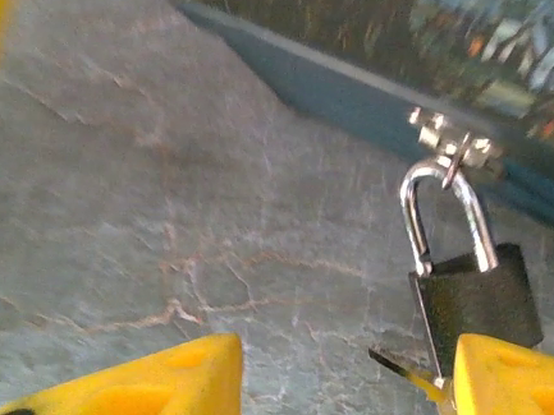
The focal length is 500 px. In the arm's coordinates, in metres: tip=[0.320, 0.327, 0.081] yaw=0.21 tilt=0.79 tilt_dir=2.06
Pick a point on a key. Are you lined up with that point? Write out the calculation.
Key: pixel (420, 378)
Spot straight below the gripper: (407, 344)
Gap right in the picture ≈ 0.004 m
Gap up in the picture ≈ -0.009 m
Picture right, in the arm's axes = (cos(yaw), sin(yaw)) = (cos(0.21), sin(0.21)) = (0.978, 0.208)
Picture up, in the arm's axes = (-sin(yaw), cos(yaw)) = (-0.208, 0.978)
Move = gap right · picture right + gap up · picture up = 0.004 · (0.978, 0.208) + (-0.009) · (-0.208, 0.978) = (0.006, -0.008) m
Target = tip + move = (0.320, 0.327) + (0.006, -0.008) = (0.326, 0.319) m
Length of the move = √(0.006² + (-0.008)²) = 0.010 m
Lined up (within 0.02 m)? 0.010 < 0.02, so yes
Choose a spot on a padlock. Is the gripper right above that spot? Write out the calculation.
Padlock: pixel (479, 301)
Spot straight below the gripper: (407, 344)
Gap right in the picture ≈ 0.023 m
Gap up in the picture ≈ 0.011 m
Picture right, in the arm's axes = (cos(yaw), sin(yaw)) = (cos(0.21), sin(0.21)) = (0.978, 0.208)
Picture up, in the arm's axes = (-sin(yaw), cos(yaw)) = (-0.208, 0.978)
Move = gap right · picture right + gap up · picture up = 0.023 · (0.978, 0.208) + 0.011 · (-0.208, 0.978) = (0.020, 0.016) m
Target = tip + move = (0.320, 0.327) + (0.020, 0.016) = (0.340, 0.343) m
Length of the move = √(0.020² + 0.016²) = 0.026 m
Lined up (within 0.02 m)? 0.026 ≥ 0.02, so no
